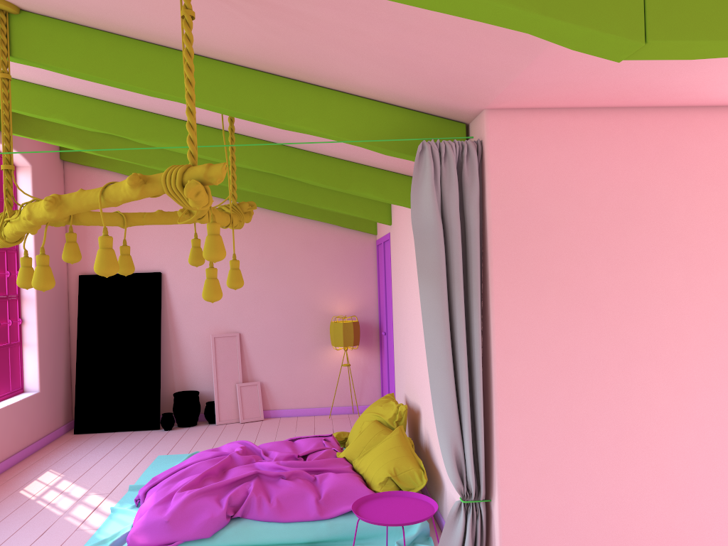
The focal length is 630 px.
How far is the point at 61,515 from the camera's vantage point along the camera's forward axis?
221 inches

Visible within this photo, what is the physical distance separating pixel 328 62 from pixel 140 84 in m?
1.14

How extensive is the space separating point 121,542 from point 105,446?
3.31 m

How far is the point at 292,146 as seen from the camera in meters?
5.62

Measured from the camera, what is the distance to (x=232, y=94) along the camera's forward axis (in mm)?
3645

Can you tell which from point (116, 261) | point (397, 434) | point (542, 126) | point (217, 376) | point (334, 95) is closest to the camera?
point (116, 261)

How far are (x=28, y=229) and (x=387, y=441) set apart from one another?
341 cm

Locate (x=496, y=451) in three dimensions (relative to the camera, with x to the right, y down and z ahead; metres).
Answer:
(0.72, 0.94, 3.45)

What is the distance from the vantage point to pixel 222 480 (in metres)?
4.98

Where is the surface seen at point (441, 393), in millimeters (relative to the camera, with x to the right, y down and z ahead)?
(436, 634, 3532)

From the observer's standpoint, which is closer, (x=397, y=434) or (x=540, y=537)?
(x=540, y=537)

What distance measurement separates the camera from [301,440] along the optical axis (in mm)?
6392

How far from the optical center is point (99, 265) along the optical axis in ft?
8.66

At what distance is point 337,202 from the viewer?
7.52 meters

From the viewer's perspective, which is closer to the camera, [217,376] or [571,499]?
[571,499]

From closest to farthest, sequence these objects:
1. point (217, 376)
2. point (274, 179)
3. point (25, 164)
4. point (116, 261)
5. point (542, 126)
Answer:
point (116, 261) < point (542, 126) < point (274, 179) < point (25, 164) < point (217, 376)

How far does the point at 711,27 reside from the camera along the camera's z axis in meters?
1.75

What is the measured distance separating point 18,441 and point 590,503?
665cm

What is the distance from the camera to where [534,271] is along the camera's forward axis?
3.45m

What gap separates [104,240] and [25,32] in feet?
5.66

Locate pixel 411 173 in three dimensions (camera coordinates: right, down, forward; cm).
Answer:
(42, -95, 561)

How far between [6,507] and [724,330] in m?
6.12

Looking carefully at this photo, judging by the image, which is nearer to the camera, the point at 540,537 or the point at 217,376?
the point at 540,537
